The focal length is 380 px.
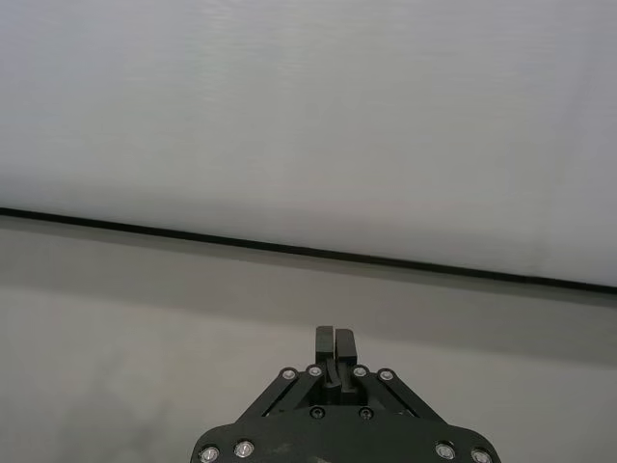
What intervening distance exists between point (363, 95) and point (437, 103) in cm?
8.1

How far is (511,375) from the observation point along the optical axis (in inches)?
16.37

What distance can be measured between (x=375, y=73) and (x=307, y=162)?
0.13 metres

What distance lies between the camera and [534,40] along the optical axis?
0.36 meters

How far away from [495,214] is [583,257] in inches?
5.74

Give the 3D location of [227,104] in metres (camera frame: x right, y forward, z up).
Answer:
(-0.106, 0.494, 0.168)

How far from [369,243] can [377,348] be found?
14.5 cm

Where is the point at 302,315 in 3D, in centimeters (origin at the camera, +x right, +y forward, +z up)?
(-0.8, 47.7, -10.3)

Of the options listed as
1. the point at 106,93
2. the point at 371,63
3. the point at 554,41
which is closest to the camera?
the point at 554,41

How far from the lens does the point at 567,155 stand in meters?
0.42

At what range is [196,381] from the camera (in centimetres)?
38.2

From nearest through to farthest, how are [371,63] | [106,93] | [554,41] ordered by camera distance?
1. [554,41]
2. [371,63]
3. [106,93]

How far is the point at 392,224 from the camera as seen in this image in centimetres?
49.8

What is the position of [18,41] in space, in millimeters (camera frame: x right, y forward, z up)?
(-373, 486, 247)

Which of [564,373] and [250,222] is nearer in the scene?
[564,373]

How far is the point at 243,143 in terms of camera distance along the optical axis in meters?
0.50

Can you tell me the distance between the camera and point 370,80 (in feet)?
1.40

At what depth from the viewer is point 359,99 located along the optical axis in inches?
17.08

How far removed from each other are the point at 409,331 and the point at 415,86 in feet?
0.93

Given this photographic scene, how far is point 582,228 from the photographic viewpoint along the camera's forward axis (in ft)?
1.56

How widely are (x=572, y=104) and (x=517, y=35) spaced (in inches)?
3.67

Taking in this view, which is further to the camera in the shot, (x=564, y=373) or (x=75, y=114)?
(x=75, y=114)

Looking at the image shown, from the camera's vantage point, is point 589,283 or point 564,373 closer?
point 564,373
